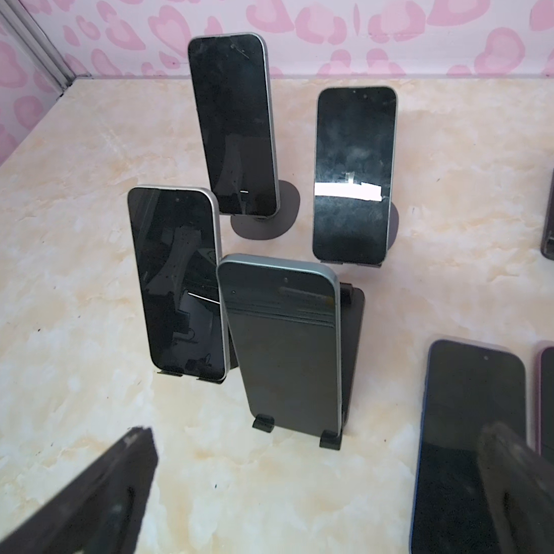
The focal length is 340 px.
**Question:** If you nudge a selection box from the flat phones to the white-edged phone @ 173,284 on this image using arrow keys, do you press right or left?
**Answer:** left

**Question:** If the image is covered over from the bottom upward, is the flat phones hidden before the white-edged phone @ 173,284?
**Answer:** yes

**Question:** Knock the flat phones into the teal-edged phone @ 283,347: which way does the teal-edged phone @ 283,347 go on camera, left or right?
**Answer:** left

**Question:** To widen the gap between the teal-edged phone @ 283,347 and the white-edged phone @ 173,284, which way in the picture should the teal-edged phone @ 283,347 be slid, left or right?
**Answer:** right

